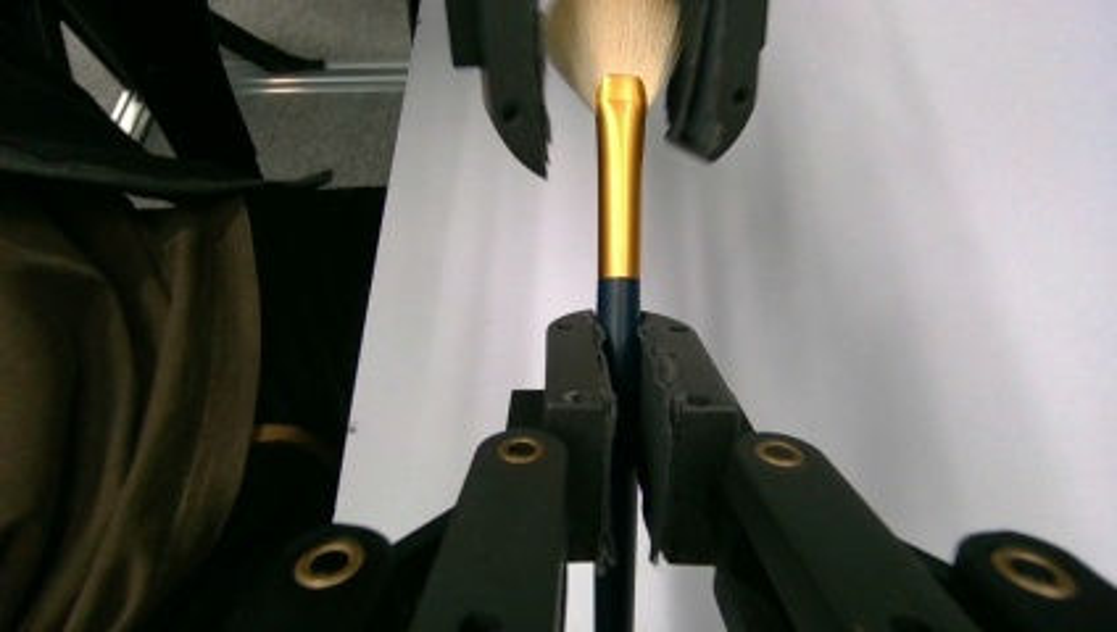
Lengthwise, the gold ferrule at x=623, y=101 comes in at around 3.1 cm.
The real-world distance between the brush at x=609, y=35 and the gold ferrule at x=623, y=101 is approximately 1.0 cm.
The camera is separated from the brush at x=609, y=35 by 8.7 cm.
